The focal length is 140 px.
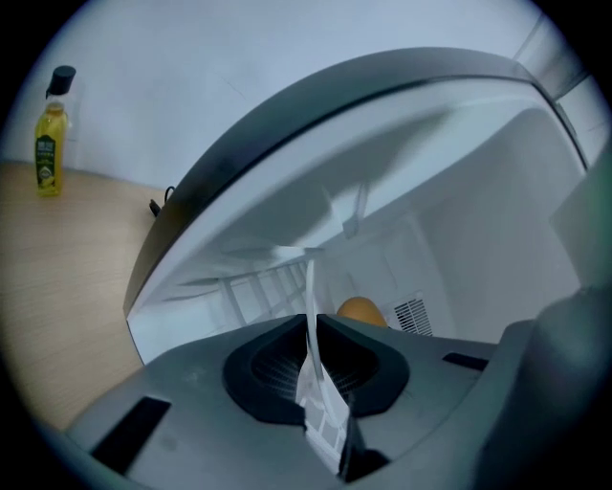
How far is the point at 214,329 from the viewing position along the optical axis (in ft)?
0.676

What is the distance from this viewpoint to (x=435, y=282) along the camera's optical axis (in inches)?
6.70

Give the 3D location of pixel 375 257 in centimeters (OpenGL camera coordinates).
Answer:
(9.8, -2.1, -19.9)

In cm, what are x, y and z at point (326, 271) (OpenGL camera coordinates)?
(2.8, -4.2, -21.6)

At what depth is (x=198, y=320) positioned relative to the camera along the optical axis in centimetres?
19.0

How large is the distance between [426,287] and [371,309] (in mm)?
114

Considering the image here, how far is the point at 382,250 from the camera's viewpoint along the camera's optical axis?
0.644 ft

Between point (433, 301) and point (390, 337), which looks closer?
point (390, 337)

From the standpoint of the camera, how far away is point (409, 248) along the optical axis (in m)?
0.185

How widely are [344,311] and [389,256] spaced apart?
111mm

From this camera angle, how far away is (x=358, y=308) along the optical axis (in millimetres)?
137

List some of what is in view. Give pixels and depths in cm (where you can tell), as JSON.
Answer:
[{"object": "orange", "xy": [361, 312], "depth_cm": 13.4}, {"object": "small yellow oil bottle", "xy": [51, 135]}]

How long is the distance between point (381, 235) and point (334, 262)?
0.080 meters

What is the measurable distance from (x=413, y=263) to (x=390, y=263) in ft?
0.115

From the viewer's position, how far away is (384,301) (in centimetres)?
19.1

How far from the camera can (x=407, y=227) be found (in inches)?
7.34
